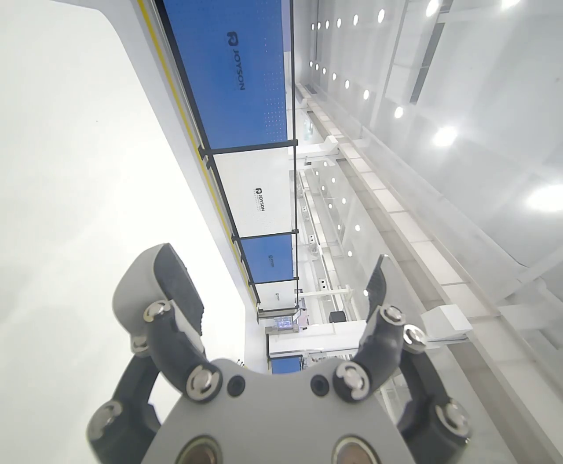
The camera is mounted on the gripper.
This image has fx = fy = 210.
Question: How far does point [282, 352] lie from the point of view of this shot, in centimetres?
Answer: It's 411.8 cm away.

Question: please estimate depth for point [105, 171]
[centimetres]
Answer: 24.8 cm.

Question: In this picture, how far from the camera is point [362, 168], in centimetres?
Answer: 521.4 cm.

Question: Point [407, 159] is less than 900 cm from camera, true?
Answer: yes

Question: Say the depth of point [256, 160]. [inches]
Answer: 83.9 in.

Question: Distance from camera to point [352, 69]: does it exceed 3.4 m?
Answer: yes

